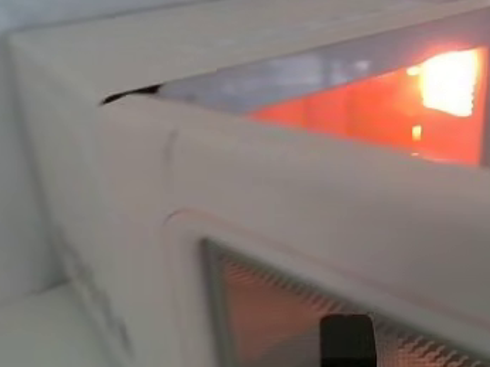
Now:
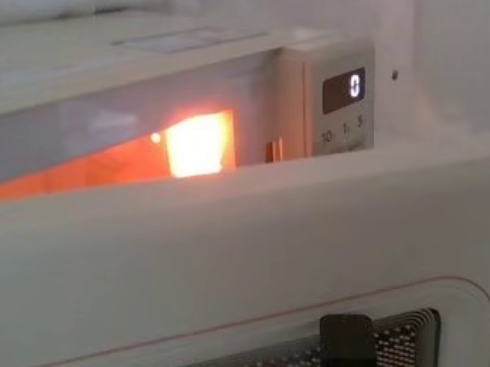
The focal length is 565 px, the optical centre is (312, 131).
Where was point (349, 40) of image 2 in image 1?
out of view
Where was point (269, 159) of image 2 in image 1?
out of view
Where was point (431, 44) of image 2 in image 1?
out of view
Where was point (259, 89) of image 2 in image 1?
out of view
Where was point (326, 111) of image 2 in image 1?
out of view
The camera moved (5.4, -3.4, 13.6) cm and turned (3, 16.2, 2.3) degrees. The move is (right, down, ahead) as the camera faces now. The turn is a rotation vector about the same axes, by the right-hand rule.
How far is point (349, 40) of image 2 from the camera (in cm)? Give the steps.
Same point in image 1: out of view, so can't triangulate
Estimated depth ≈ 39.2 cm
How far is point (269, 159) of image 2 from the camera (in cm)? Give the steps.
Same point in image 1: out of view, so can't triangulate
Estimated depth ≈ 38.3 cm
